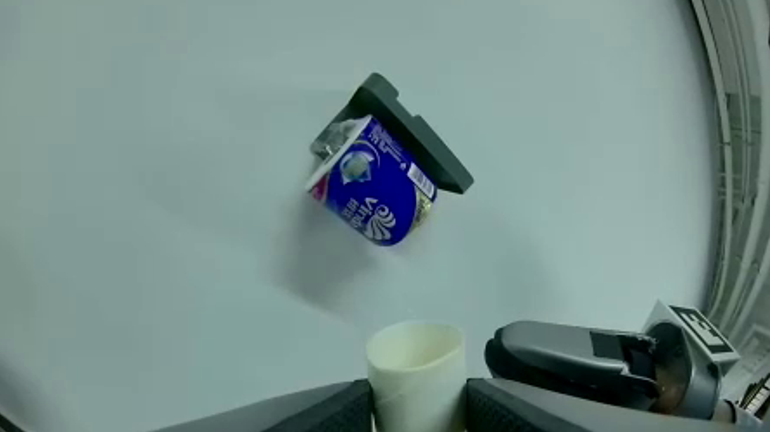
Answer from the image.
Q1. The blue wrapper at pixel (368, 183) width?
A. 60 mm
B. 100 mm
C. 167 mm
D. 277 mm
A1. B

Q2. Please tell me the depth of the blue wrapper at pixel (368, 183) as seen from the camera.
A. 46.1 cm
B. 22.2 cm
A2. B

